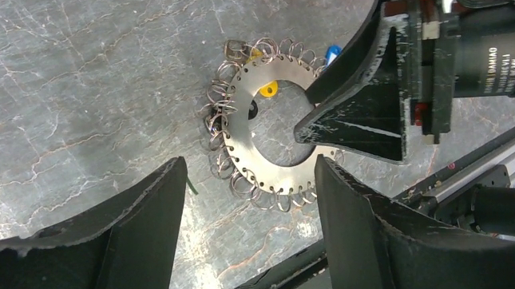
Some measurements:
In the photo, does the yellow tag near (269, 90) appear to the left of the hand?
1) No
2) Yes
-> 1
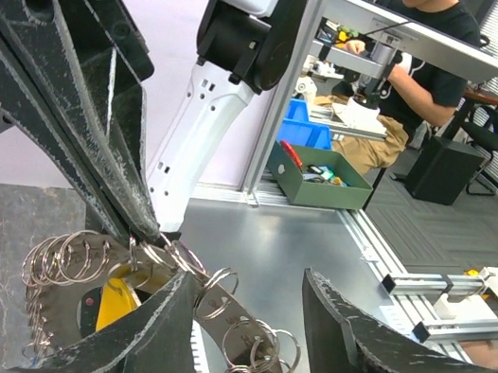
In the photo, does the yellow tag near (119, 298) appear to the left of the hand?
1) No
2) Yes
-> 2
